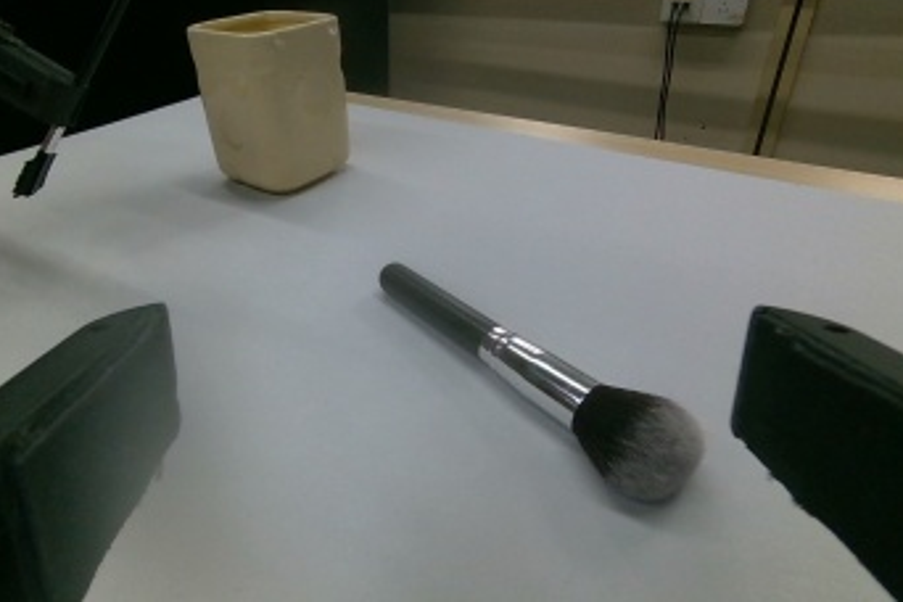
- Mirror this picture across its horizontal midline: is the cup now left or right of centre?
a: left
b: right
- a
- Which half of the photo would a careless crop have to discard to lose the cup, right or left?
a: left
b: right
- a
